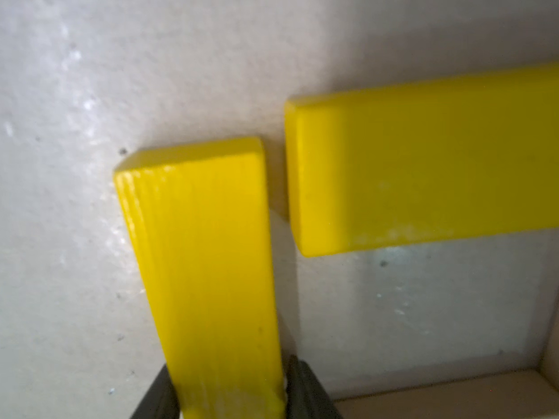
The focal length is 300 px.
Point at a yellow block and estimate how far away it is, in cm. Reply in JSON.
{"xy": [191, 190], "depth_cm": 6.1}
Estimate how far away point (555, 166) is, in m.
0.062
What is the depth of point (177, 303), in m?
0.072
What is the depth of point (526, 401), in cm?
9.6
